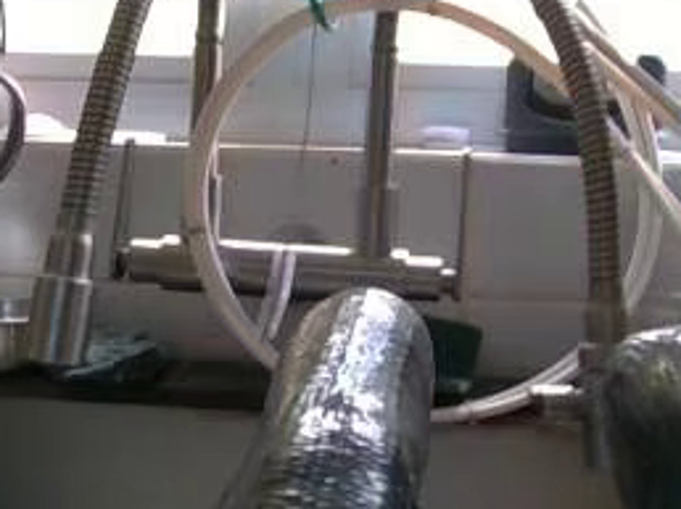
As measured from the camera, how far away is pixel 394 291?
1.895ft

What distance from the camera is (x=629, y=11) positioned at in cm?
62.7

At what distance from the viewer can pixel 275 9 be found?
602 mm

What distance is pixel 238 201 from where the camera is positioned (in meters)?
0.63

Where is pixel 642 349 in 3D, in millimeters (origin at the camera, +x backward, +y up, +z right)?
(-95, -9, 27)

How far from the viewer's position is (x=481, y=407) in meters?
0.56

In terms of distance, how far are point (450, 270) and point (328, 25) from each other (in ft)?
0.48

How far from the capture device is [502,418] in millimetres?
562

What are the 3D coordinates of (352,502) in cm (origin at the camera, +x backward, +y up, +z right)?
(-6.6, -1.6, 0.1)

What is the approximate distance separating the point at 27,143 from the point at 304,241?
0.17 meters

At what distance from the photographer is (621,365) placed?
3.74 inches

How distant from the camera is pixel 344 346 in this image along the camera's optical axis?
90 millimetres

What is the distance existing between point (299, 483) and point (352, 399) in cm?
1.3

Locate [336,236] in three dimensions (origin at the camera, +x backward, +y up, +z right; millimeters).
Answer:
(-612, 10, -2)

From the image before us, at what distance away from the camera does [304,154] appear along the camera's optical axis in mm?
620
